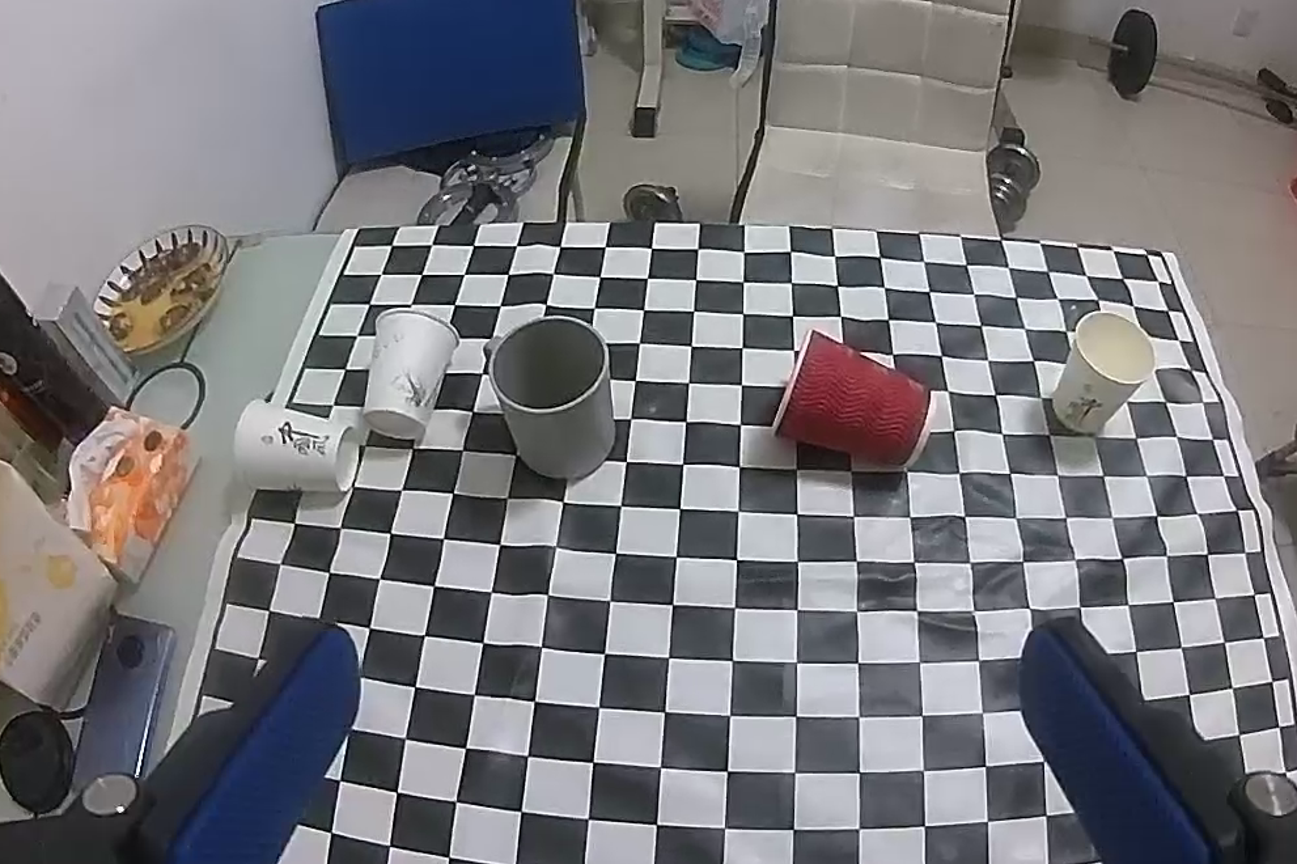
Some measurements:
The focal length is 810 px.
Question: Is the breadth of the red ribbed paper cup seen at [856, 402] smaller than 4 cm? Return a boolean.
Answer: false

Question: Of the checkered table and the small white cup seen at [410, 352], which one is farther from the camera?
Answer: small white cup

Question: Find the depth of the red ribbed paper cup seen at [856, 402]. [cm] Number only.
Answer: 59.4

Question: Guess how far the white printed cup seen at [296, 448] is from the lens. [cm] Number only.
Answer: 58.9

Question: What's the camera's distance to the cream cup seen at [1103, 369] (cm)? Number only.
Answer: 59.2

